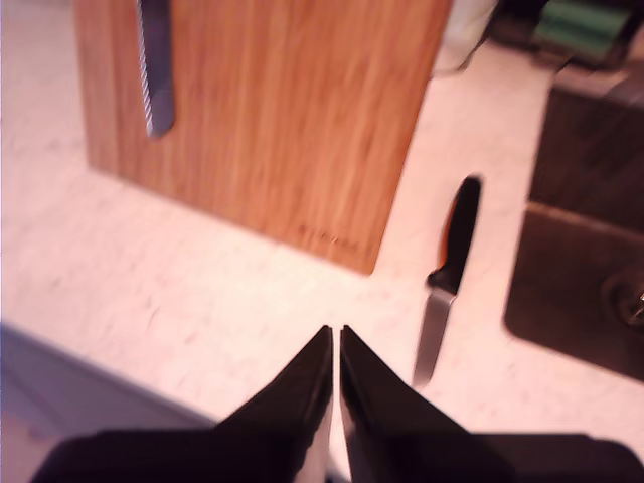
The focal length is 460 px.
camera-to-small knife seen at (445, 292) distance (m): 0.343
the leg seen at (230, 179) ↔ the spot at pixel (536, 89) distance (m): Not in frame.
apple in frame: False.
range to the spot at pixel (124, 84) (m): 0.357
